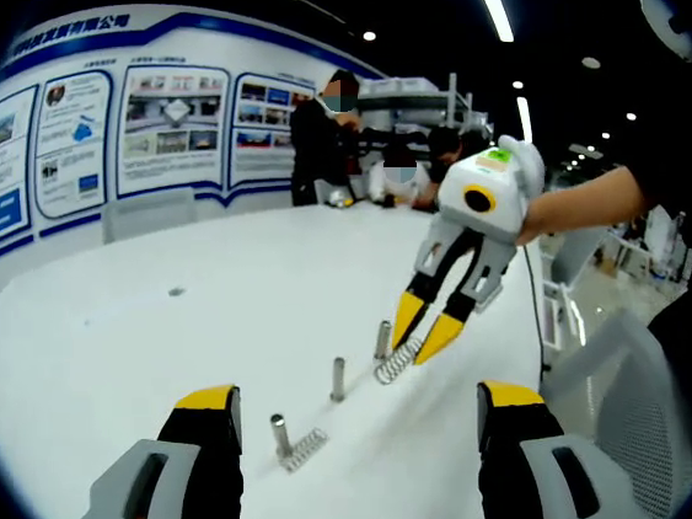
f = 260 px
> what's the real distance the point at x=160, y=401 to the point at x=172, y=95
Use cm.
218 centimetres
> Is it more than 14 centimetres from the camera to the point at x=284, y=440? True or false?
True
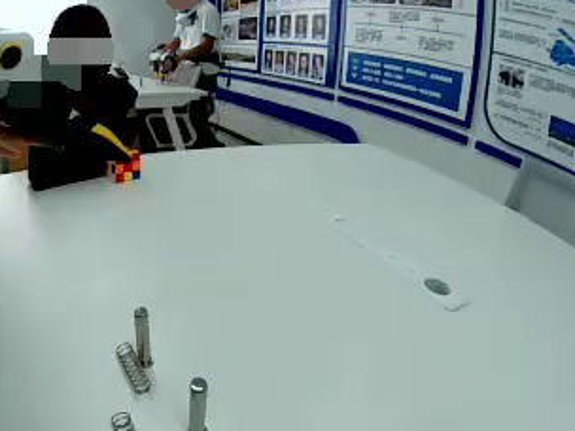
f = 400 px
> what's the real distance the point at x=348, y=214 to the point at x=248, y=163
Use cm.
31 centimetres
> Is it more than 54 centimetres from the camera to the point at x=248, y=163? True or false?
True
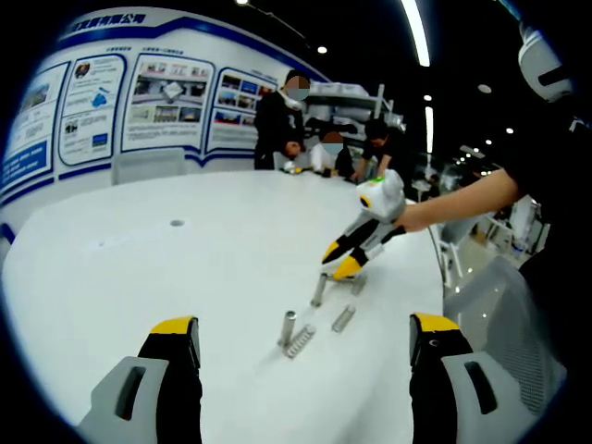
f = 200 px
> what's the real distance the point at x=335, y=308 to the point at x=192, y=336
Use cm.
24 centimetres
> Is it more than 600 centimetres from the camera to the point at x=449, y=172? True or false?
False
